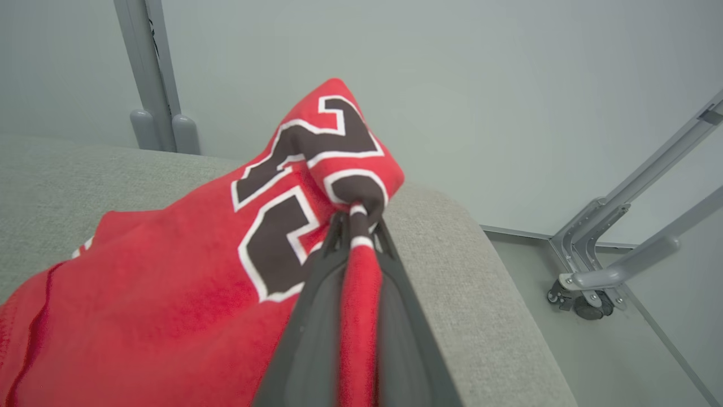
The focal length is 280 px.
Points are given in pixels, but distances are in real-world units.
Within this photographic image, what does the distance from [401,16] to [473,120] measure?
24.1 centimetres

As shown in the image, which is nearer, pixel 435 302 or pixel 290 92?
pixel 435 302

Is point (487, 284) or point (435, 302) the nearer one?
point (435, 302)

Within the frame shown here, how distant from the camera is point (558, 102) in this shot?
0.52 meters

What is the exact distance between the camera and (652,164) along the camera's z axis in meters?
0.63

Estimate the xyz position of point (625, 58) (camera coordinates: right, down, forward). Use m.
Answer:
(0.478, -0.253, 0.469)

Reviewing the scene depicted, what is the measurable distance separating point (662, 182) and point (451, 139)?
576 mm

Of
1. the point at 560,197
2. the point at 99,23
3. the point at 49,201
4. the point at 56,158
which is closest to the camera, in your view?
the point at 49,201

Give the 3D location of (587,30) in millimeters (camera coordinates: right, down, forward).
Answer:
(373, -278, 432)

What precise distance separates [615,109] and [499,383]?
0.65 meters

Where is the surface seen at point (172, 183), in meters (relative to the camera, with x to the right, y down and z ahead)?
(-0.156, -0.013, 0.229)

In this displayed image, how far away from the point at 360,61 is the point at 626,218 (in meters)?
0.85

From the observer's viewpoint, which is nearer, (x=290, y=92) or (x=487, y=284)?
(x=487, y=284)

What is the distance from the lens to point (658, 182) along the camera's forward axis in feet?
2.12

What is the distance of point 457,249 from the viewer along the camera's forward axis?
0.26 m

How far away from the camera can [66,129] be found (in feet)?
1.54

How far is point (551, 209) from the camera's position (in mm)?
769

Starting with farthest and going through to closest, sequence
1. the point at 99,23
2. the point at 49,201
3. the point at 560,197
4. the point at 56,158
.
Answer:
the point at 560,197 > the point at 99,23 > the point at 56,158 > the point at 49,201

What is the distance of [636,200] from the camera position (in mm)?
696

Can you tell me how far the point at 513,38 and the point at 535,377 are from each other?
0.48 meters

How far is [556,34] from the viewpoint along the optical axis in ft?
1.43

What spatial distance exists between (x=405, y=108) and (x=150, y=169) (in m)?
0.41

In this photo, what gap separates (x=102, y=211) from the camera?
7.49 inches
